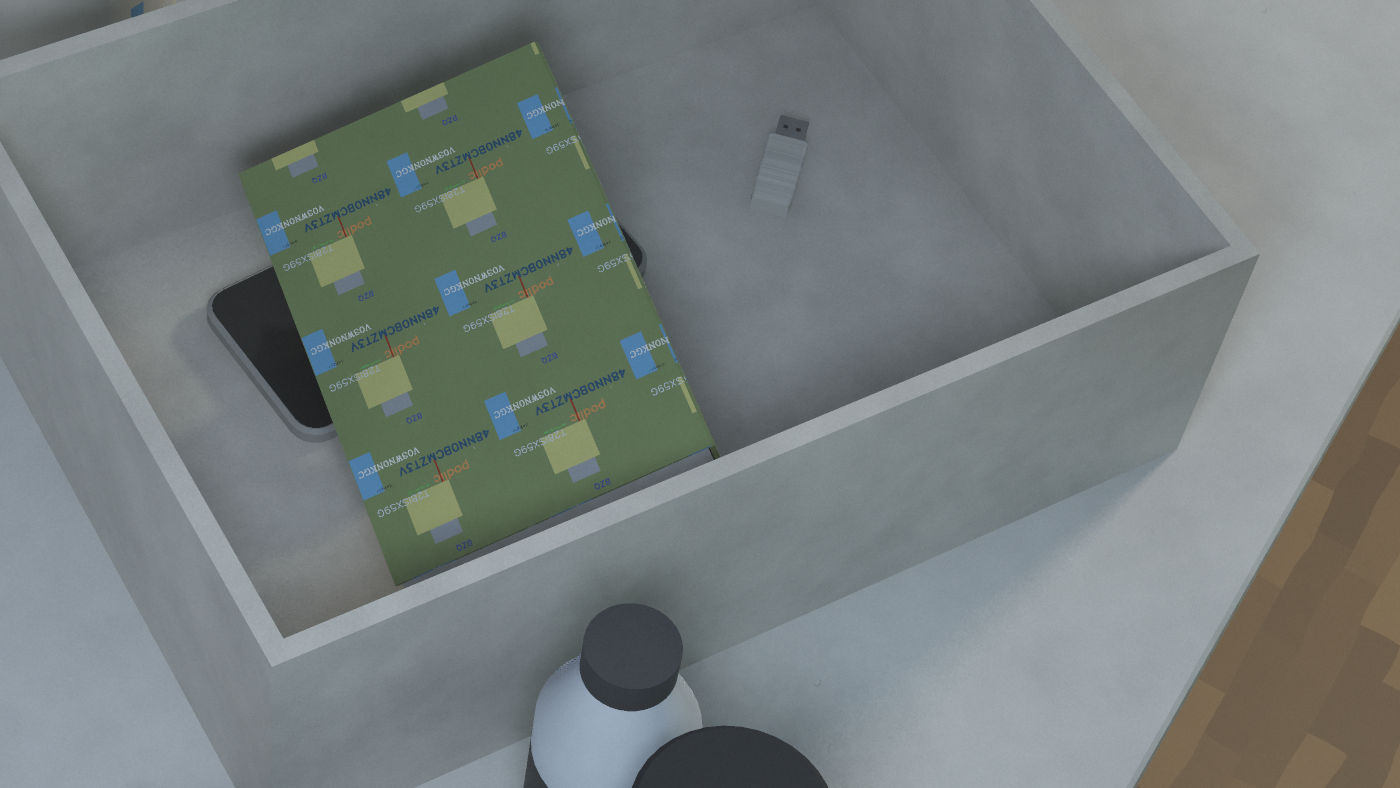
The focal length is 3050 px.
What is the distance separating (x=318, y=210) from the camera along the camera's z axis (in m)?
1.083

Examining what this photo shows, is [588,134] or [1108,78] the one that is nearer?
[1108,78]

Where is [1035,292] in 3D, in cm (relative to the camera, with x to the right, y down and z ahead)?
(13.2, -4.0, 119.7)

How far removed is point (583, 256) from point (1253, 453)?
28.4 cm

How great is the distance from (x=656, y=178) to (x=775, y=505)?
0.754ft

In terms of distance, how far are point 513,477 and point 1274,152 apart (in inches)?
15.69

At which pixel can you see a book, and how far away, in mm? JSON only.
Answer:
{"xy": [474, 317], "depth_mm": 1057}

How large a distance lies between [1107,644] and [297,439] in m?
0.305

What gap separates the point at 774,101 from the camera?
1.240 meters

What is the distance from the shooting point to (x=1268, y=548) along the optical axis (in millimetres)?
1144

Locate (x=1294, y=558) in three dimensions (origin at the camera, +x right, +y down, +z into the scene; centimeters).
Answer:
(41.6, 11.5, 213.5)

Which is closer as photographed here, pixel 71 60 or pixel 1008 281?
pixel 71 60

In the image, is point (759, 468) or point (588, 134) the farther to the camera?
point (588, 134)

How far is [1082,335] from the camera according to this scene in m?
1.043

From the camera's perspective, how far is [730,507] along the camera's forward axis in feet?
3.290

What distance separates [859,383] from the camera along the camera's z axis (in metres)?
1.161

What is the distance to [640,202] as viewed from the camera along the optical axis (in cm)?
120.1

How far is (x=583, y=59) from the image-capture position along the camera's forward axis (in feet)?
3.994
